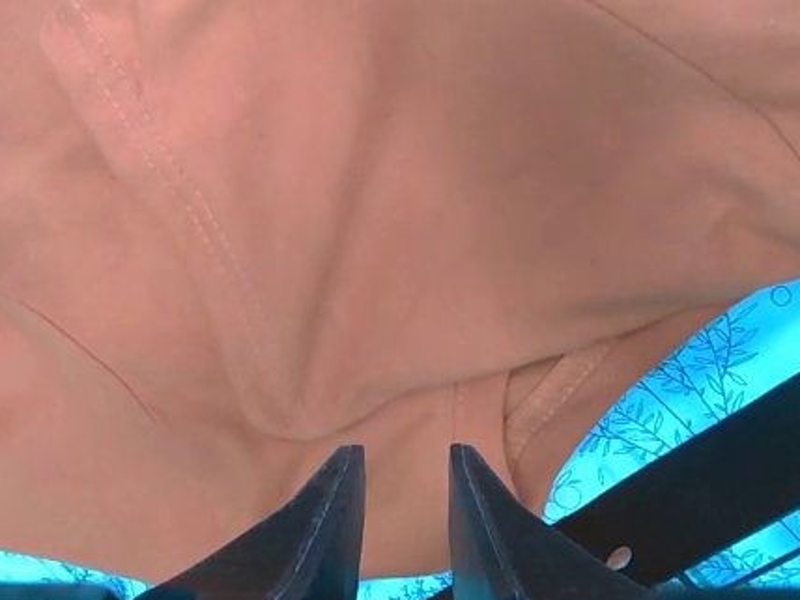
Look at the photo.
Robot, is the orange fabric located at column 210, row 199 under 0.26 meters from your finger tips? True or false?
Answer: true
